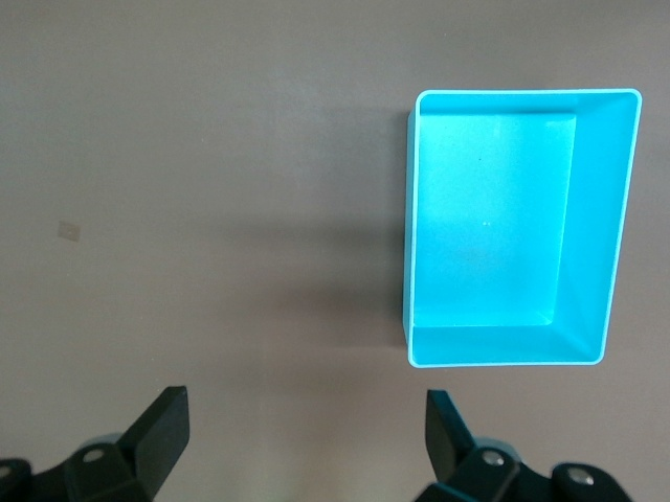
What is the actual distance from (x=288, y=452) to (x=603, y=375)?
494 mm

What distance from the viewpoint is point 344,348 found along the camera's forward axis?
1.942 feet

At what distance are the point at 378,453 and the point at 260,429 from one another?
7.41 inches

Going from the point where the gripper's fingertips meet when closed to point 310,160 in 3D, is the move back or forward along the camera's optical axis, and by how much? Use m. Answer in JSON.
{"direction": "forward", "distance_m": 0.370}

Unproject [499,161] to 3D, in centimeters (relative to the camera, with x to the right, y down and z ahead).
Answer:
(21.4, -12.0, 53.3)

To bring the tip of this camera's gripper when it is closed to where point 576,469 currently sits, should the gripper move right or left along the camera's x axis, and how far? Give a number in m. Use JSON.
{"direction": "right", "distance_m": 0.069}

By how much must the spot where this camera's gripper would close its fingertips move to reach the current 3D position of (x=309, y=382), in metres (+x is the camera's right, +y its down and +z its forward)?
(-0.031, 0.134, 0.439)

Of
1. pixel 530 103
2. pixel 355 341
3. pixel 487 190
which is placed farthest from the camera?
pixel 355 341

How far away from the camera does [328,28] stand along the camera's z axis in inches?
19.66

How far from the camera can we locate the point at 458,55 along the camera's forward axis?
1.661ft

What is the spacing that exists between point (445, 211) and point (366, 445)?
37.8cm

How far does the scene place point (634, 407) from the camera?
2.021 feet

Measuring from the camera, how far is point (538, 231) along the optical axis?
1.816 feet

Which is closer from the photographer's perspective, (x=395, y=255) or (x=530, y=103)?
(x=530, y=103)

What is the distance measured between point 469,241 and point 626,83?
0.917 feet

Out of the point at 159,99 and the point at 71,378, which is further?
the point at 71,378

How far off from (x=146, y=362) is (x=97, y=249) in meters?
0.178

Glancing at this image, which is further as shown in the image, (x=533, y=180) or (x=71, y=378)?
(x=71, y=378)

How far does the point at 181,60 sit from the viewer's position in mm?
506

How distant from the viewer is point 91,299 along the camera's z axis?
22.57 inches

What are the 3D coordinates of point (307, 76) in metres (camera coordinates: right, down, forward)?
(-0.038, -0.223, 0.511)

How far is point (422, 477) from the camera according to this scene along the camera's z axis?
641 millimetres

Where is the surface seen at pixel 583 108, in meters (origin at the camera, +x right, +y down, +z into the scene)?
(0.302, -0.177, 0.492)

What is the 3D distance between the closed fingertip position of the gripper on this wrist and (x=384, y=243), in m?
0.408

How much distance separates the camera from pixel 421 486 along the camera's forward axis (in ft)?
2.118

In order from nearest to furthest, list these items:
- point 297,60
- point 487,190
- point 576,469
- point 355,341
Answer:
point 576,469
point 297,60
point 487,190
point 355,341

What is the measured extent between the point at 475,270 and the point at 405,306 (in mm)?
116
